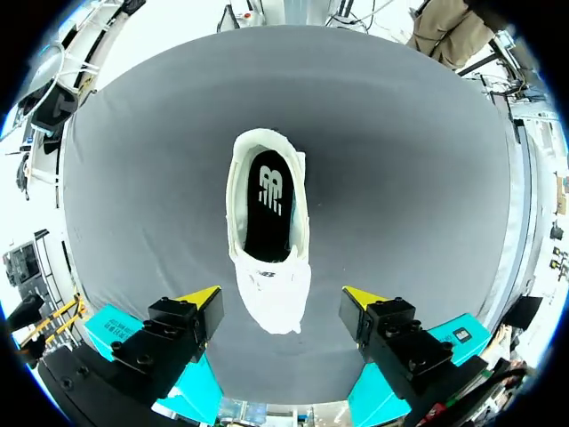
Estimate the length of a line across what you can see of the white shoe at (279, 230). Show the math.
Real size: about 8.5 cm
Edge pixels: (227, 234), (308, 229)
Size in pixels = sqrt((308 - 227)^2 + (234 - 229)^2) = 81 px
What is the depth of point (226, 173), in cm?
26.5
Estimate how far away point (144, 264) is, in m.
0.305
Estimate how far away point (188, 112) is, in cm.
24.9
